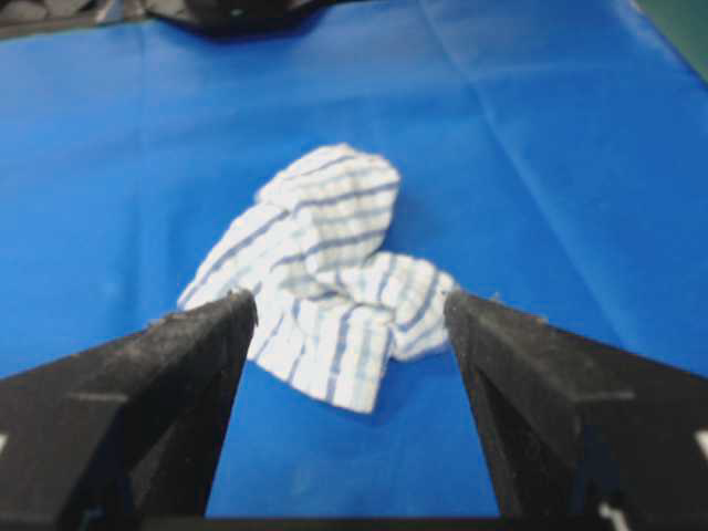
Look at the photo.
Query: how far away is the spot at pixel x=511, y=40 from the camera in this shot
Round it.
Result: 68 centimeters
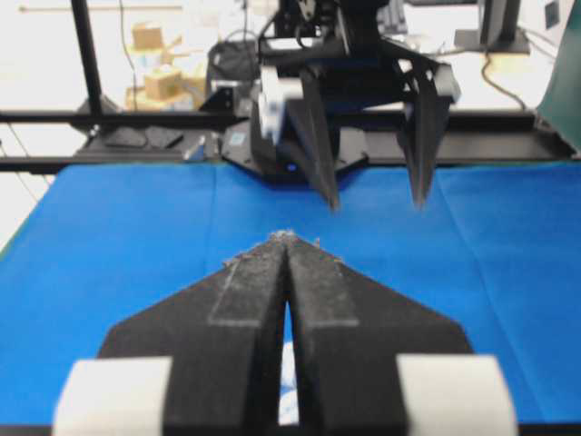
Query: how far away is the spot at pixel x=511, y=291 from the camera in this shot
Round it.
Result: 57 centimeters
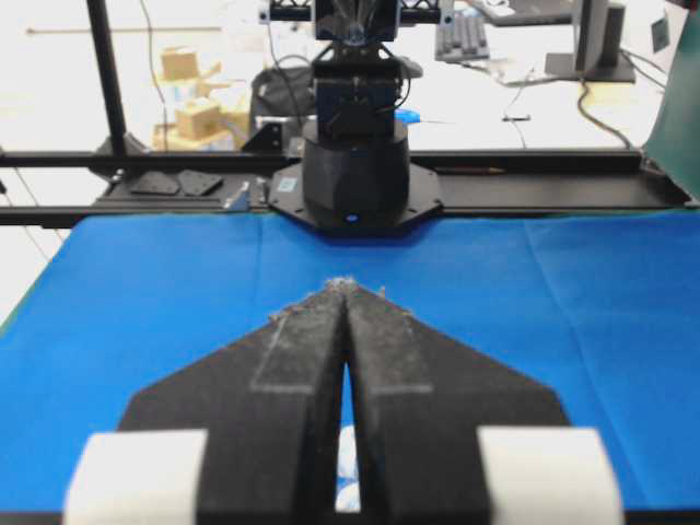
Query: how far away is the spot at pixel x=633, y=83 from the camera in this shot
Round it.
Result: 130 centimeters
